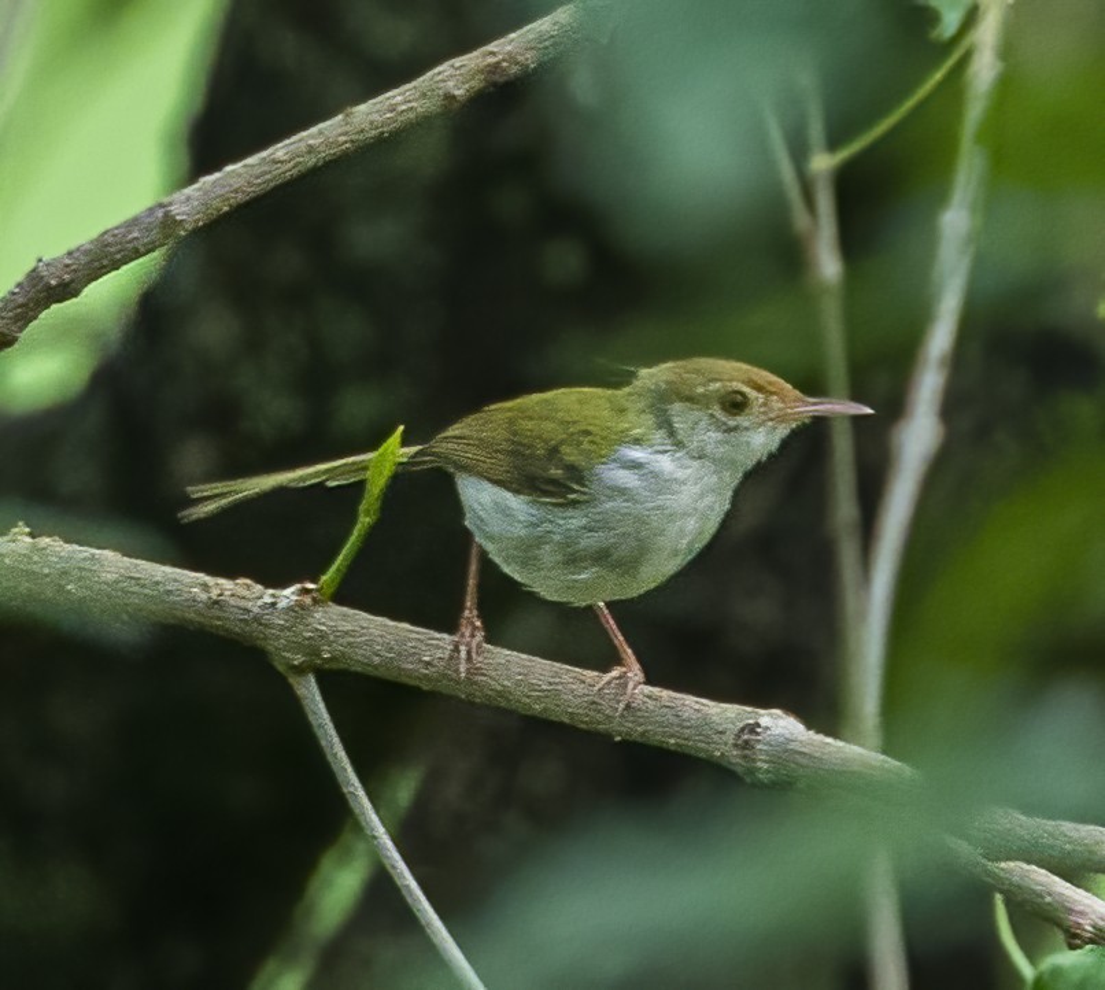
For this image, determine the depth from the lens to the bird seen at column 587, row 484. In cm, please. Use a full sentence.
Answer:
The distance between the lens and the bird seen at column 587, row 484 is 44.3 cm.
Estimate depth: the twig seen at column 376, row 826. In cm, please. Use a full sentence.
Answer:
From the viewpoint of this photo, the twig seen at column 376, row 826 is 35.0 cm away.
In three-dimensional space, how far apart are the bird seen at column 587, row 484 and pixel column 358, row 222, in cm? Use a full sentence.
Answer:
Going straight from the bird seen at column 587, row 484 to pixel column 358, row 222 covers 7.3 cm.
